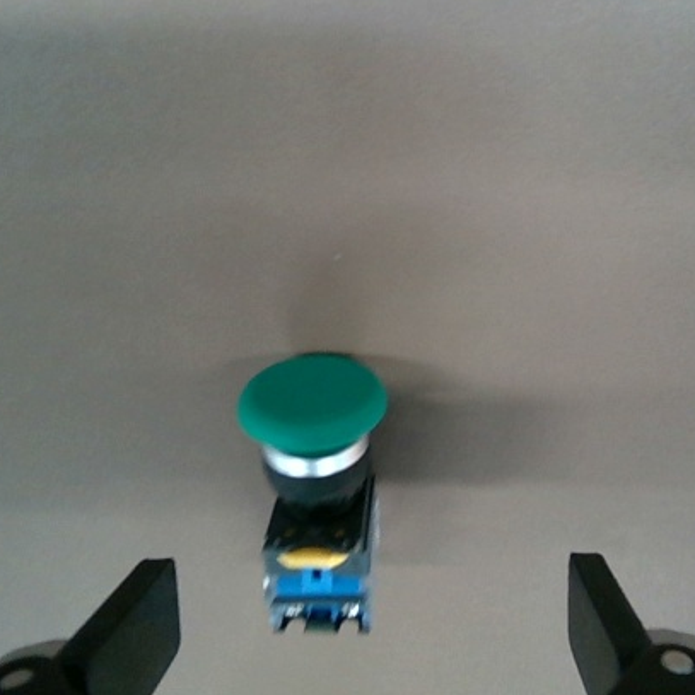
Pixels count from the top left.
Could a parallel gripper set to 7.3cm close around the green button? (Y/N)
Y
